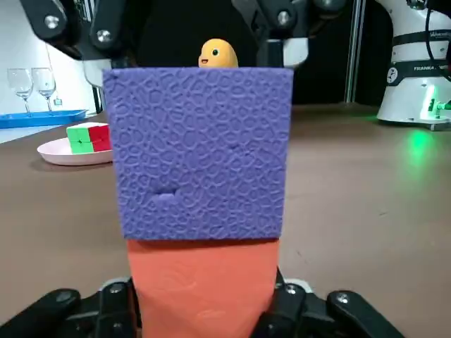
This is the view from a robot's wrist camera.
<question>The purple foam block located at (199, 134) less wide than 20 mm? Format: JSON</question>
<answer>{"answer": false}</answer>
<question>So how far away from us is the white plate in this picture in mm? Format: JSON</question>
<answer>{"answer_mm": 419}</answer>
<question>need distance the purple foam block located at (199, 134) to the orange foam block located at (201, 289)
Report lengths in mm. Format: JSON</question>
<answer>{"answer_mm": 59}</answer>
